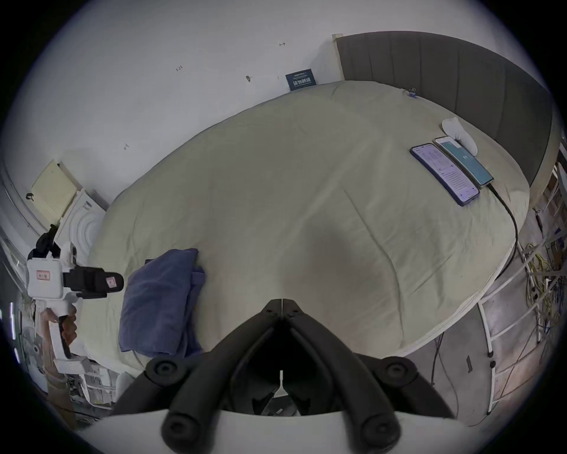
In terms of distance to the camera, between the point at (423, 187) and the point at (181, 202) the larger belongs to the point at (181, 202).
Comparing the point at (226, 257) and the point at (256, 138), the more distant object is the point at (256, 138).
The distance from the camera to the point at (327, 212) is 9.6in.
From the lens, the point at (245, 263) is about 9.4in away.
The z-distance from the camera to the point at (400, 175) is 9.4in.
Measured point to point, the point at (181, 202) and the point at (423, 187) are 21.3in apart.
